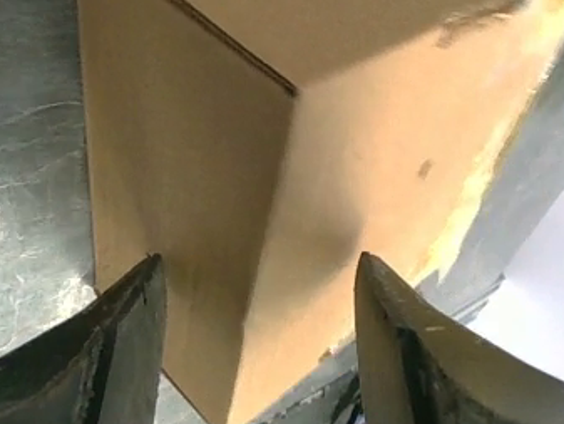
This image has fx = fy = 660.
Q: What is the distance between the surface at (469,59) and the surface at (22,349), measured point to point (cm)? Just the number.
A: 9.2
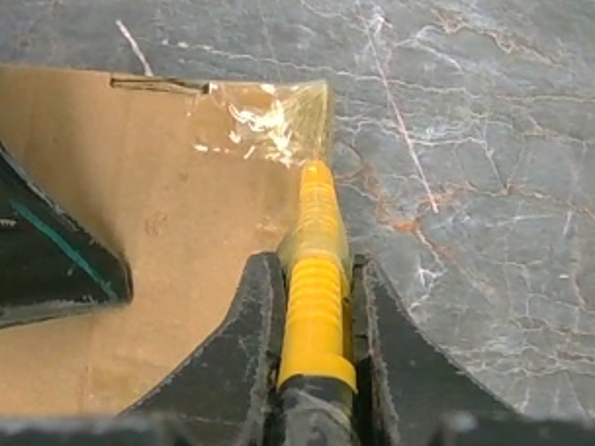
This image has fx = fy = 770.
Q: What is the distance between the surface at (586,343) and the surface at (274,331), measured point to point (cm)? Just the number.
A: 19.7
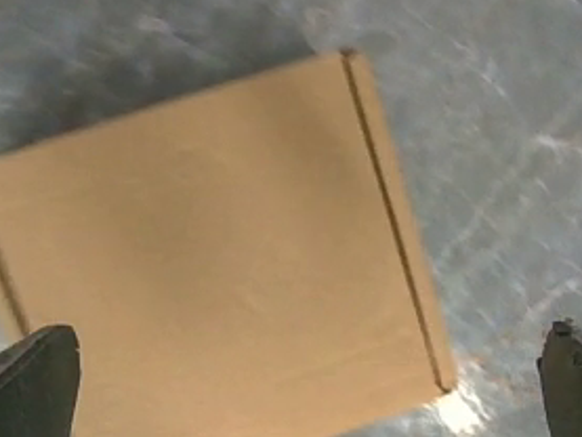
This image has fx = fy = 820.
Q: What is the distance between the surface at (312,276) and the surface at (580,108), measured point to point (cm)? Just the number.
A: 13.2
